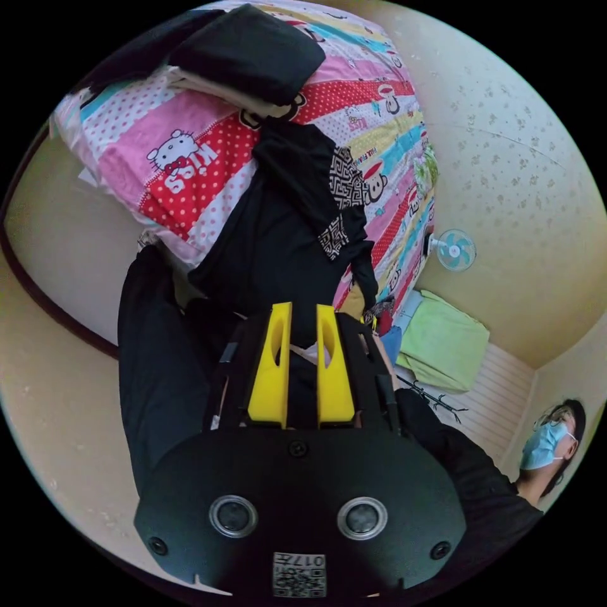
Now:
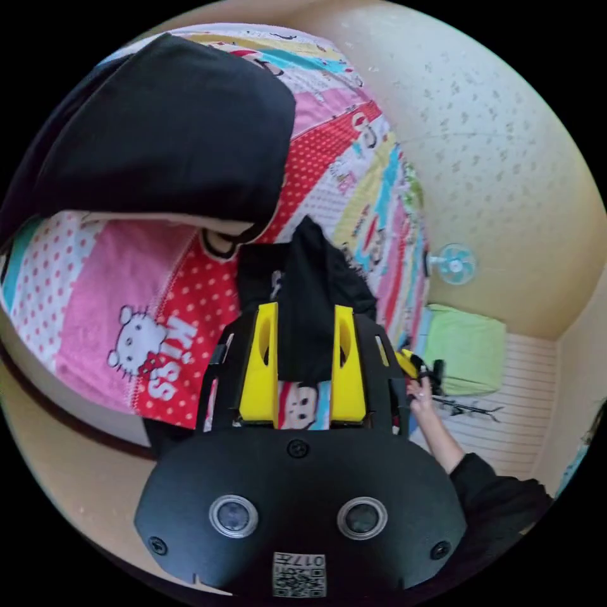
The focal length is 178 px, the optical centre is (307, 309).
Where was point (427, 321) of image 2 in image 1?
[414, 304]
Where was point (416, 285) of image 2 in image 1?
[411, 254]
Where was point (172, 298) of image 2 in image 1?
[210, 134]
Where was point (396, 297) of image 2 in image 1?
[387, 246]
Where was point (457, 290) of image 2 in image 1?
[450, 280]
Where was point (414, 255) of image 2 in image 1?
[415, 223]
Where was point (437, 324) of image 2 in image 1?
[423, 309]
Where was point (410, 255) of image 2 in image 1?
[410, 220]
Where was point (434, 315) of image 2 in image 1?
[422, 301]
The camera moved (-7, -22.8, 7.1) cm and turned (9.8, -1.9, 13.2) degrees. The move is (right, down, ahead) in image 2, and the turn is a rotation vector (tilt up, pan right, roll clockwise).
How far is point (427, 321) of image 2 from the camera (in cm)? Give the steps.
Same point in image 1: (414, 304)
Lens distortion: too large to triangulate
Estimated depth ≈ 216.4 cm
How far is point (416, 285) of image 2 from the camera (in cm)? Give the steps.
Same point in image 1: (411, 254)
Lens distortion: too large to triangulate
Estimated depth ≈ 119.9 cm
